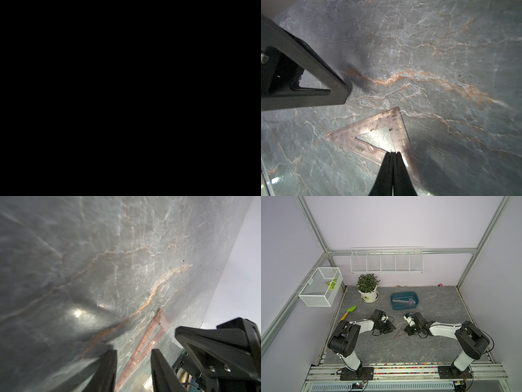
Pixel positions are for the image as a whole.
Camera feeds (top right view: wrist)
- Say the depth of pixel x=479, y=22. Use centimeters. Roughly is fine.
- About 10 cm from the camera.
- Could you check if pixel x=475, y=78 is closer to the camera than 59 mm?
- nope
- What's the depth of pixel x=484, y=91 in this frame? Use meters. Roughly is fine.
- Around 0.09 m.
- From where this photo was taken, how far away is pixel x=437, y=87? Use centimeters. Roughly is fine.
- Approximately 11 cm.
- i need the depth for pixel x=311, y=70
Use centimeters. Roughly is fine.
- Its depth is about 9 cm.
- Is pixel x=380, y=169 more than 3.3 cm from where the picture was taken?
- yep
